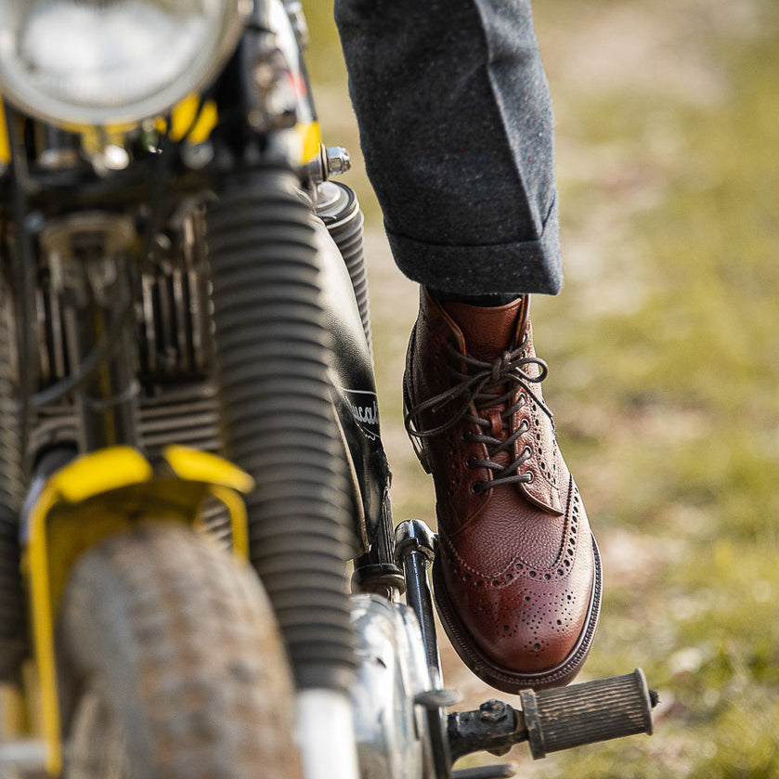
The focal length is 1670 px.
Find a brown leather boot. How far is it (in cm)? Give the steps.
Location: (500, 498)
Edge pixels: (459, 303), (539, 687)
Apparent size = √((539 - 459)² + (687 - 303)²) = 392 px
Actual size ≈ 26.8 cm
Distance from the camera = focal length × actual size / apparent size = 1670 × 26.8 / 392 = 114.2 cm
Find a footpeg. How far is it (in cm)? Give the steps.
Location: (557, 719)
Edge pixels: (447, 737), (655, 700)
Apparent size = √((655 - 447)² + (737 - 700)²) = 211 px
Actual size ≈ 12.5 cm
Distance from the camera = focal length × actual size / apparent size = 1670 × 12.5 / 211 = 98.9 cm
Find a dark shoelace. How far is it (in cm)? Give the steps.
Location: (483, 399)
Edge pixels: (472, 488), (505, 351)
Apparent size = √((505 - 472)² + (488 - 351)²) = 141 px
Actual size ≈ 9.7 cm
Distance from the camera = focal length × actual size / apparent size = 1670 × 9.7 / 141 = 114.9 cm
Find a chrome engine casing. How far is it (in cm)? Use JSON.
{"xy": [390, 718], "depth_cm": 91.1}
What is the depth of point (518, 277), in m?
1.095
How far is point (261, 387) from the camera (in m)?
0.744
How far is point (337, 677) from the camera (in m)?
0.735
